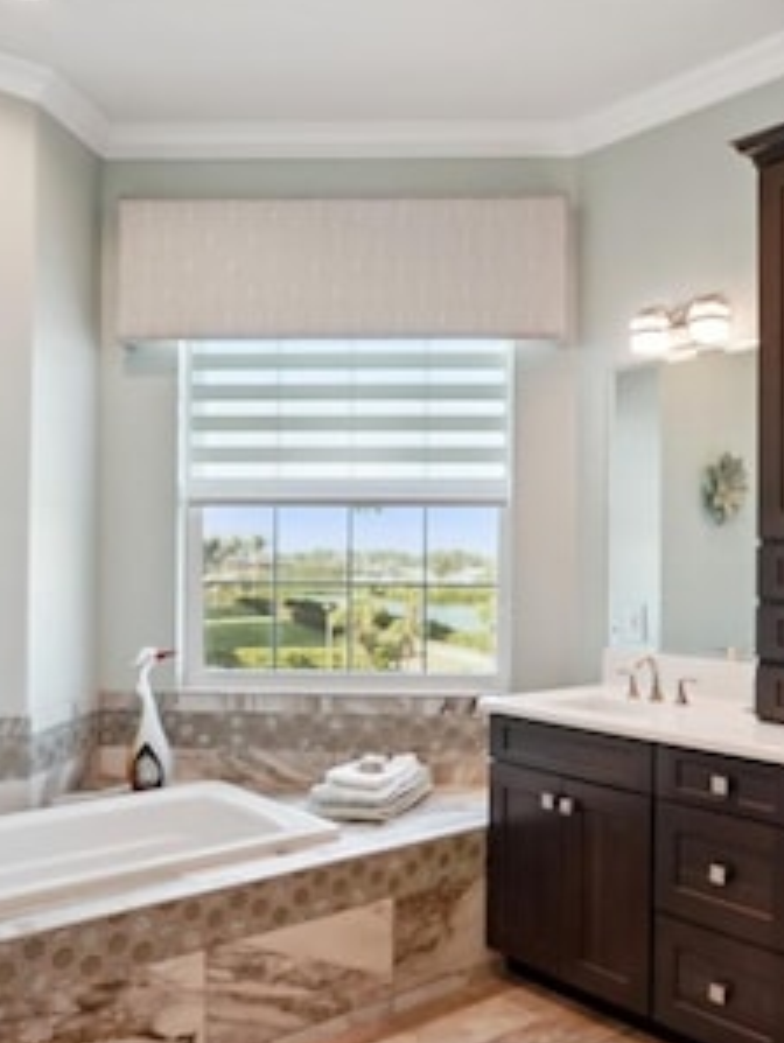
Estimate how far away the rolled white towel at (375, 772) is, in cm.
327.7
